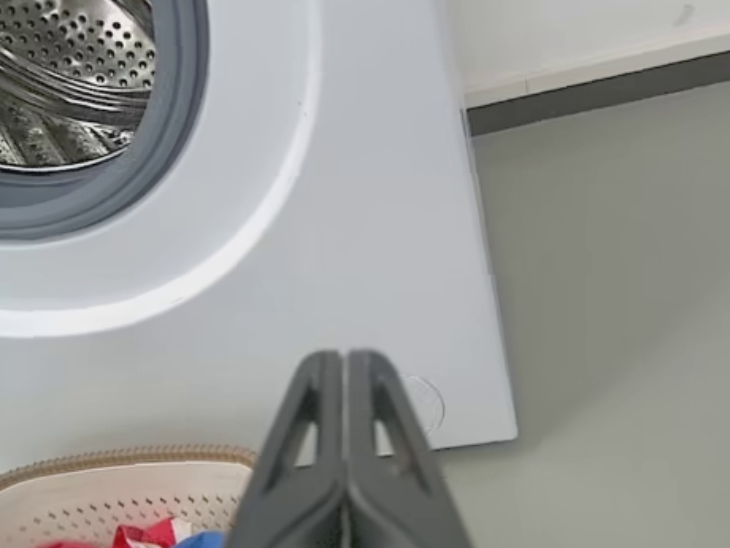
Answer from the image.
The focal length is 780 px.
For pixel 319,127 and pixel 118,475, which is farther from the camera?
Pixel 118,475.
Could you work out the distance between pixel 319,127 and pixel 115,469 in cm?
Around 32.1 centimeters.
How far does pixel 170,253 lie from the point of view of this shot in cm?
Around 57.2 centimeters.
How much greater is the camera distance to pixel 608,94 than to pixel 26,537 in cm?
Around 47.2 centimeters.
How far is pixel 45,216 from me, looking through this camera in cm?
Around 55.7 centimeters.
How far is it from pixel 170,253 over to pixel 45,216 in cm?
Around 9.2 centimeters.
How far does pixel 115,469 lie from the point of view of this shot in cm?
Around 60.8 centimeters.
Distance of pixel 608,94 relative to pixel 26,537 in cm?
Around 90.5 centimeters.
